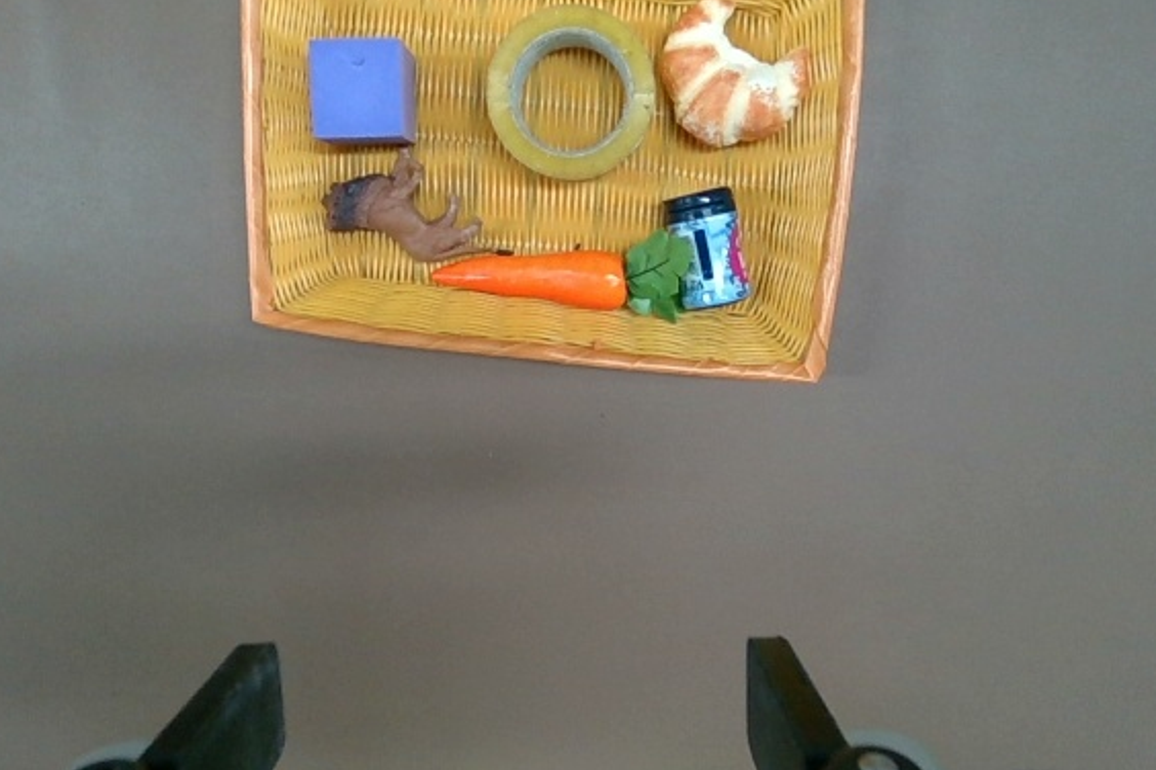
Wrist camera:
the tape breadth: 4.3 inches
